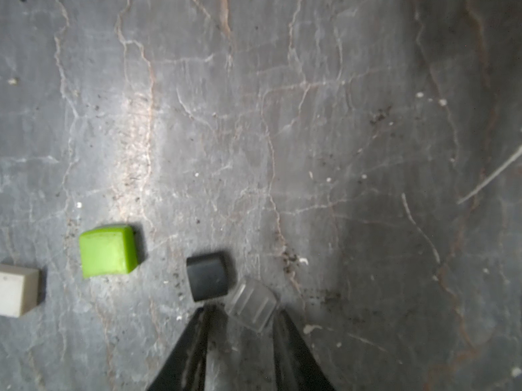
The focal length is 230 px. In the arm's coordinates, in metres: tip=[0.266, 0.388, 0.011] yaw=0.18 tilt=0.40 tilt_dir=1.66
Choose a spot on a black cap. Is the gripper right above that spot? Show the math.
Black cap: pixel (208, 276)
Where the gripper would land: (246, 316)
Error right in the picture ≈ -0.015 m
Error up in the picture ≈ 0.019 m
Picture right, in the arm's axes = (cos(yaw), sin(yaw)) = (cos(0.18), sin(0.18)) = (0.984, 0.179)
Picture up, in the arm's axes = (-sin(yaw), cos(yaw)) = (-0.179, 0.984)
Move = error right * picture right + error up * picture up = -0.015 * (0.984, 0.179) + 0.019 * (-0.179, 0.984) = (-0.018, 0.016) m
New position = tip + move = (0.266, 0.388) + (-0.018, 0.016) = (0.248, 0.404) m
Length of the move = sqrt((-0.018)^2 + 0.016^2) = 0.024 m
Lined up (within 0.02 m)? 0.024 >= 0.02, so no
